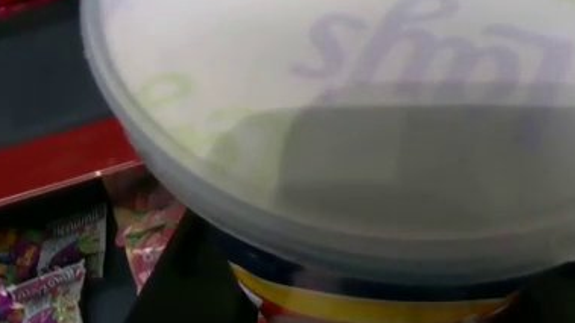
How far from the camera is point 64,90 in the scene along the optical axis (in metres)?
0.39

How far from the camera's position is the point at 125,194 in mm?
828

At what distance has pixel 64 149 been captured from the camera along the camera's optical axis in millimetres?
366

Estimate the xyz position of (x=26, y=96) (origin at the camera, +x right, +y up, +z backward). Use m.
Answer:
(-0.202, 0.051, -0.396)

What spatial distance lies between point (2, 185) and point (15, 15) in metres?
0.20

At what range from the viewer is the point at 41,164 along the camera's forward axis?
0.37 meters

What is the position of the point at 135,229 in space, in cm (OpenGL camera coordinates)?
(-22.6, -10.3, -76.1)

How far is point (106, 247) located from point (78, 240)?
0.05m

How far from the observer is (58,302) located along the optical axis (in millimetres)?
709

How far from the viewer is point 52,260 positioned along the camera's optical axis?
78.5 centimetres

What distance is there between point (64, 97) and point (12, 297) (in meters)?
0.49

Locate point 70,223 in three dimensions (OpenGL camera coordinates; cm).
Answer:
(-34.8, -10.1, -82.5)

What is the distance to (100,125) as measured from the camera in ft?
1.18

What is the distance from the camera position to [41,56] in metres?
0.43

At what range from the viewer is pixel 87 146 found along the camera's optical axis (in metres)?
0.36
